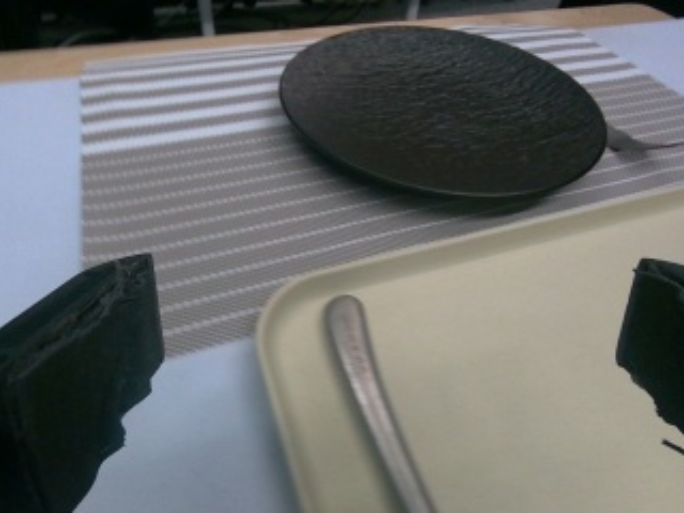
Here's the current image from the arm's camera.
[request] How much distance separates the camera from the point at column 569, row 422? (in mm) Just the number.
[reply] 176
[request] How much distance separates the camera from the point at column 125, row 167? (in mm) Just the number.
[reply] 266
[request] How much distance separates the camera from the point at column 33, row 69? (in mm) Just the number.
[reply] 370
